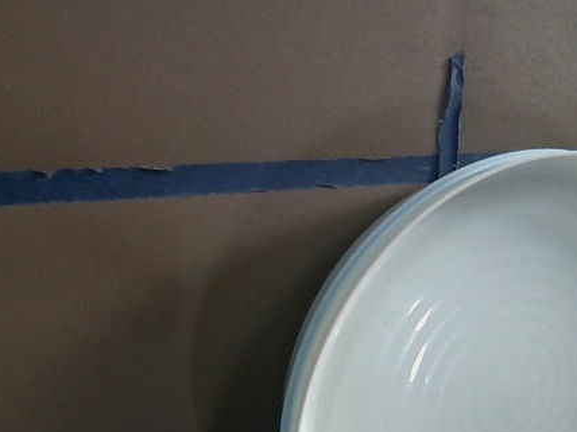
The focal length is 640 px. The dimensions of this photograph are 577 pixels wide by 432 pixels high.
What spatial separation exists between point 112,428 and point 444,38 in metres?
0.176

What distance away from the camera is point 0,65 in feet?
0.584

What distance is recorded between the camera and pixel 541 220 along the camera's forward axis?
0.239m

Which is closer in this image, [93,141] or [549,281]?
[93,141]

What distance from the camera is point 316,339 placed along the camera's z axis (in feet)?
0.688

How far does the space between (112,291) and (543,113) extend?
175 mm

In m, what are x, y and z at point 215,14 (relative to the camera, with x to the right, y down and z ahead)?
(-0.023, -0.063, 0.197)

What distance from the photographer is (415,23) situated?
223mm

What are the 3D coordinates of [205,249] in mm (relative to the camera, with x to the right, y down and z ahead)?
(-27, 11, 209)

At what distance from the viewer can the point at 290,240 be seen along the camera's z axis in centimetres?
21.9

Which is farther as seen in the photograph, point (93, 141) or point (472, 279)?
point (472, 279)

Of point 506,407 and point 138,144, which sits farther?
point 506,407

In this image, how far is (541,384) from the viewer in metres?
0.258

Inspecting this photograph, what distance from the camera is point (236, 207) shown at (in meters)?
0.211

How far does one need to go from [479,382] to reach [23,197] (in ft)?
0.582

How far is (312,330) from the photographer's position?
216 mm

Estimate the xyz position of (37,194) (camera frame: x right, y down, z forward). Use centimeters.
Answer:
(-7.5, -0.6, 18.7)

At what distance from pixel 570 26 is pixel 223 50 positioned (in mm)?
140

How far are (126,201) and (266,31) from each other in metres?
0.071

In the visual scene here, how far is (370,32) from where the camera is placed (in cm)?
21.7

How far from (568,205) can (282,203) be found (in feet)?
0.356
